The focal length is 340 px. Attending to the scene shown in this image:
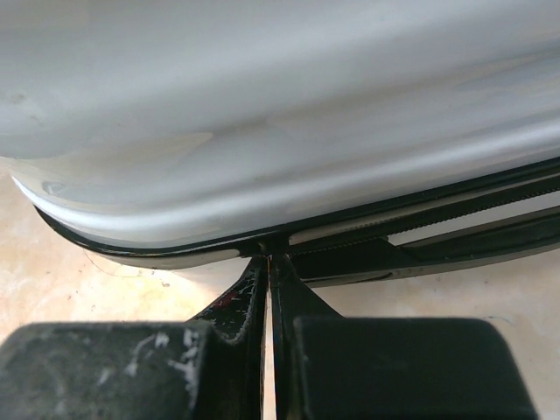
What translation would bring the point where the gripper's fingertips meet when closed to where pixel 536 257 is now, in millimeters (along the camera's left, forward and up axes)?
(-169, 68, -9)

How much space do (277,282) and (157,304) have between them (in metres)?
0.17

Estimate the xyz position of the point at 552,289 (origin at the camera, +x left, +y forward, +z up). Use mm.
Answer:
(-167, 208, -47)

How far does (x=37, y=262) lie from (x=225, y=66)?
0.26 m

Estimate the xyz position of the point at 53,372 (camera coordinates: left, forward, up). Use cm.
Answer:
(2.1, 3.1, -1.4)

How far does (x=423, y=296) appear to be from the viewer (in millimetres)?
218

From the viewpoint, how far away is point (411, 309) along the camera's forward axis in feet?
0.71

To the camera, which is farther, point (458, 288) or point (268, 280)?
point (458, 288)

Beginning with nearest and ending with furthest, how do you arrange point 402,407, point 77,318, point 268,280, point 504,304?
point 402,407 → point 268,280 → point 504,304 → point 77,318

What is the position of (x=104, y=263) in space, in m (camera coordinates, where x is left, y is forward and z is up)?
(0.134, 0.261, -0.039)

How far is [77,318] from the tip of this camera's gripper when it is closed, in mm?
182

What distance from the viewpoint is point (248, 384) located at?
0.181 ft

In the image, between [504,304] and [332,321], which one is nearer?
[332,321]

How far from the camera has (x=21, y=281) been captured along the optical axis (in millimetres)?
265

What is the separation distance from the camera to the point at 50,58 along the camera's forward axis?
0.10 meters

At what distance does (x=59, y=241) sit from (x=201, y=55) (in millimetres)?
244

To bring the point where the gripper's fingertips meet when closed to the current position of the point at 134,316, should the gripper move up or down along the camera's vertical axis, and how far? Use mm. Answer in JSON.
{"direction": "down", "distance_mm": 53}

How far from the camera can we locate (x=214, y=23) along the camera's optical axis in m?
0.10

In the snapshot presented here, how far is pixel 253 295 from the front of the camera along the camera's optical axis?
9.6 centimetres

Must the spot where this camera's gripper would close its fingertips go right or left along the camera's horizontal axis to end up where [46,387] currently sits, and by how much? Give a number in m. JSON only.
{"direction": "left", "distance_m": 0.017}

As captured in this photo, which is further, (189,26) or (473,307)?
(473,307)

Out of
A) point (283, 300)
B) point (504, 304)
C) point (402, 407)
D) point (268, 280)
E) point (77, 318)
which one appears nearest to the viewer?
point (402, 407)

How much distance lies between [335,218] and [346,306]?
0.11 m

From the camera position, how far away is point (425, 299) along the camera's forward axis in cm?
21.7

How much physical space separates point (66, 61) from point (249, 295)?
8.9 cm

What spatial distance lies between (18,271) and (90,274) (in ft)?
0.21

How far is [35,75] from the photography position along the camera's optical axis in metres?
0.10
